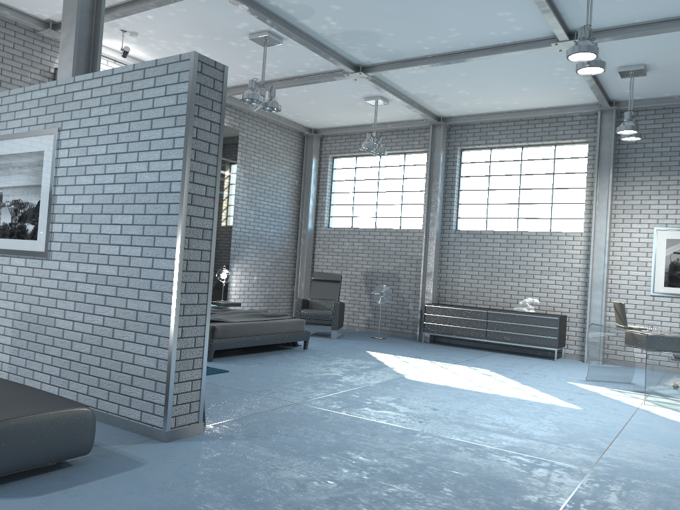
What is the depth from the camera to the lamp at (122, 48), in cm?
750.3
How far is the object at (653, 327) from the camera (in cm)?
618.3
